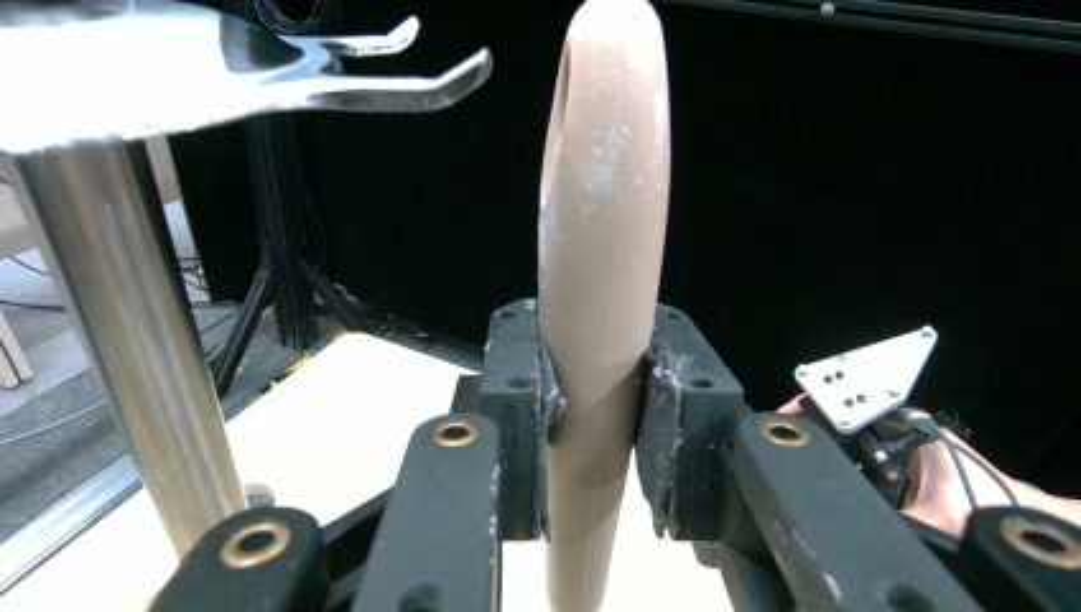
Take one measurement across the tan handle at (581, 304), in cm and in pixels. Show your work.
Physical size ≈ 1.8 cm
Endpoints: (538, 302), (653, 309)
Size in the image = √((653 - 538)² + (309 - 302)²) = 115 px
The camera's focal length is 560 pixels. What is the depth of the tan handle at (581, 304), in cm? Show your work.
Distance = focal length · physical size / size in the image = 560 · 1.8 / 115 = 8.8 cm
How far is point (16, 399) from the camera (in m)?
1.384
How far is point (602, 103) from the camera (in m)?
0.076
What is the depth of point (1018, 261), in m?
0.908
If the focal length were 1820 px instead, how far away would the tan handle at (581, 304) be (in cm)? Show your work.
Distance = focal length · physical size / size in the image = 1820 · 1.8 / 115 = 28.5 cm
